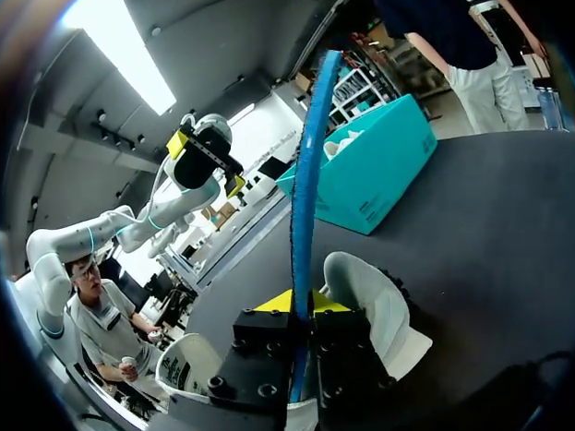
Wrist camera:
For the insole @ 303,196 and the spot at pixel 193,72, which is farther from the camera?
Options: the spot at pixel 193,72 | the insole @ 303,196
the spot at pixel 193,72

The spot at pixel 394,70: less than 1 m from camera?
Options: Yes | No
No

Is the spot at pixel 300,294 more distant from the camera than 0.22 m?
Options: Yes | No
No

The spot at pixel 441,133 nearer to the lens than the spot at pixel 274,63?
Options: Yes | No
Yes

